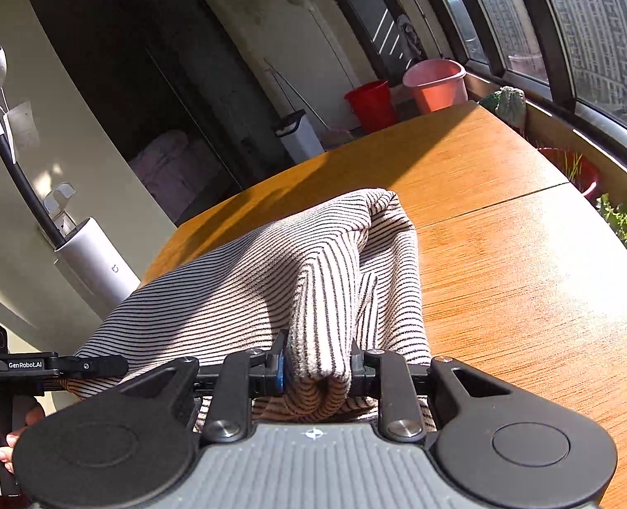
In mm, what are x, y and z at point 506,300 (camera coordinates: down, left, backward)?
(24, -103, -141)

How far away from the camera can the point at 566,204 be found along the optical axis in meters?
0.158

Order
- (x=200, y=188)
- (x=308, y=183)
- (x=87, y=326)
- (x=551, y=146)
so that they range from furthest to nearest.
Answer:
(x=200, y=188) > (x=551, y=146) > (x=87, y=326) > (x=308, y=183)

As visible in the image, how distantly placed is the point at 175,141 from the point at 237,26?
101.6cm

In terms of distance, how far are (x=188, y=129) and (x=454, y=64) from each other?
1914 millimetres

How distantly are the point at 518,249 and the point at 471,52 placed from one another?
2.210m

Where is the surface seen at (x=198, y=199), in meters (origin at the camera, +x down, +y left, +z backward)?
(-0.389, 0.807, -2.049)

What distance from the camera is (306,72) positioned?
6.648 feet

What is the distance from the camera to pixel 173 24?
1.418 metres

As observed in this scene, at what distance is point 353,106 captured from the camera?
1.936 meters

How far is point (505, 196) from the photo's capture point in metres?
0.198

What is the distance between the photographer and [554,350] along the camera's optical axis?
107 millimetres

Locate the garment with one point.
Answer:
[270, 266]

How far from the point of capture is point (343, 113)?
218.3 centimetres

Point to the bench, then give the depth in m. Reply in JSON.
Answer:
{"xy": [518, 274], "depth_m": 0.148}

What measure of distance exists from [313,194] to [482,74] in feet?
5.737

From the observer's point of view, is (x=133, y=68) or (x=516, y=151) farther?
(x=133, y=68)

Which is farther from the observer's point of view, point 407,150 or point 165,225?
point 165,225

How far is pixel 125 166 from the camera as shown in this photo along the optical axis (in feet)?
2.747
